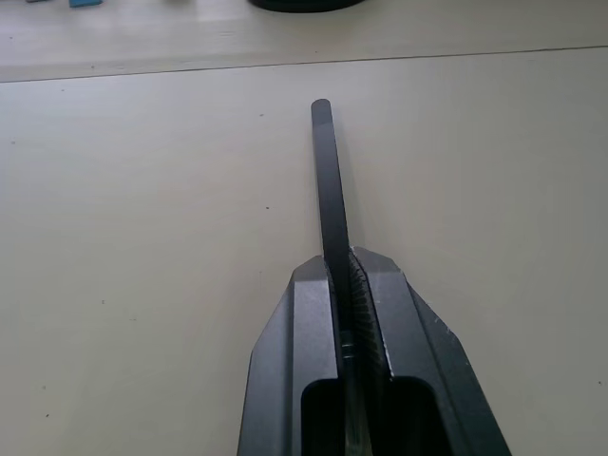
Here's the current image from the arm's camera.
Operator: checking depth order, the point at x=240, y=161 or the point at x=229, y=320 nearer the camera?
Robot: the point at x=229, y=320
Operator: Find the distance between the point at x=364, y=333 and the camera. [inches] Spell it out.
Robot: three inches
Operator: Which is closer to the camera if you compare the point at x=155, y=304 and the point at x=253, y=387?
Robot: the point at x=253, y=387
